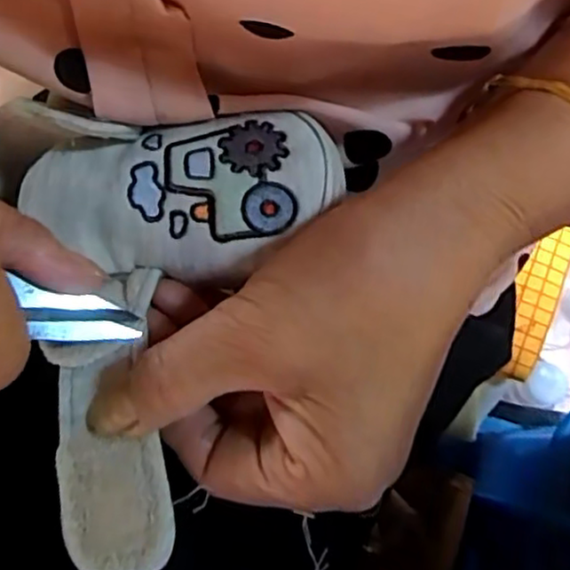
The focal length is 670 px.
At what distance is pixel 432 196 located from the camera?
0.608 ft

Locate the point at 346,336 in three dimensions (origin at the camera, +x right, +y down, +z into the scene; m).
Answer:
(0.015, 0.013, 0.179)

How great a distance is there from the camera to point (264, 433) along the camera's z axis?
0.20 metres

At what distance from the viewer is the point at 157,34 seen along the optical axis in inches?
8.63

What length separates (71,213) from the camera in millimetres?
217

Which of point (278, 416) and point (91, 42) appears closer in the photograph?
point (278, 416)

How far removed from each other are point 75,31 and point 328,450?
0.511ft

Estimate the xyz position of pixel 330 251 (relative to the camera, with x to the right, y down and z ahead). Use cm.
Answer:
(1.2, -0.9, 18.1)

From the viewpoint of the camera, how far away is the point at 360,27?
0.636ft

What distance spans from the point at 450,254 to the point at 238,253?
0.07 metres

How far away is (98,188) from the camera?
0.717 feet

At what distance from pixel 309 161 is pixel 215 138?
33mm

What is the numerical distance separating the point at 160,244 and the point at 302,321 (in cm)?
6.4

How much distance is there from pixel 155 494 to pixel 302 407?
0.171 feet

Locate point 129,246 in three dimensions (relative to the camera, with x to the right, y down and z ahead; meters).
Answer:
(-0.052, -0.013, 0.218)

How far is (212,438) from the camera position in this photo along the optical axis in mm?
205

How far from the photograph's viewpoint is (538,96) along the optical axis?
8.04 inches

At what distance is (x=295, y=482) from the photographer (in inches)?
7.34

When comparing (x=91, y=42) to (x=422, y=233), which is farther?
(x=91, y=42)

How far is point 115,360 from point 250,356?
55 millimetres

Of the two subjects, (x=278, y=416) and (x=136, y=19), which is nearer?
(x=278, y=416)
